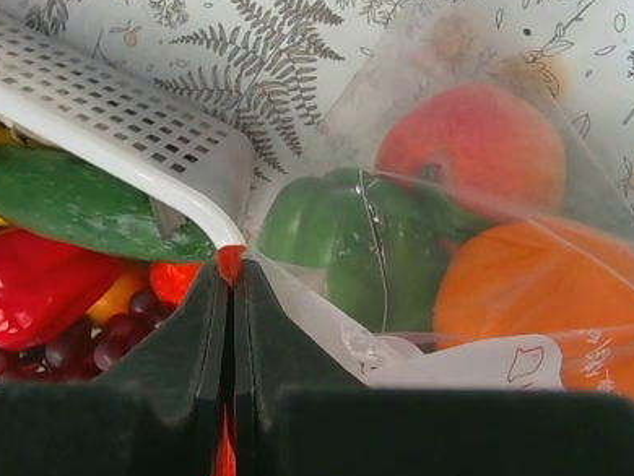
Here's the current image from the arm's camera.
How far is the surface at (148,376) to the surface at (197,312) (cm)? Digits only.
2.7
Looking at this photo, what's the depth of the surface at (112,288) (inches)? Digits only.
16.0
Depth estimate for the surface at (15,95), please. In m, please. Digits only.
0.257
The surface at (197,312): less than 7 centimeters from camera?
no
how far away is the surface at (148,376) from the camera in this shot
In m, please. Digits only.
0.080
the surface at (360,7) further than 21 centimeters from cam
yes
